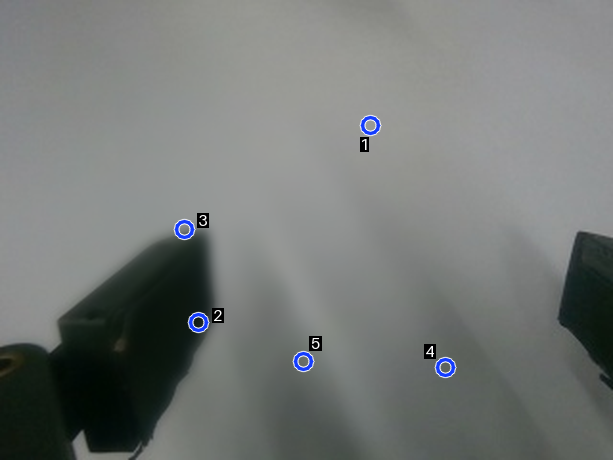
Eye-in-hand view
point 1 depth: 16.4cm.
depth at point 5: 12.2cm.
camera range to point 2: 8.6cm.
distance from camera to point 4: 11.7cm.
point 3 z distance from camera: 14.9cm.
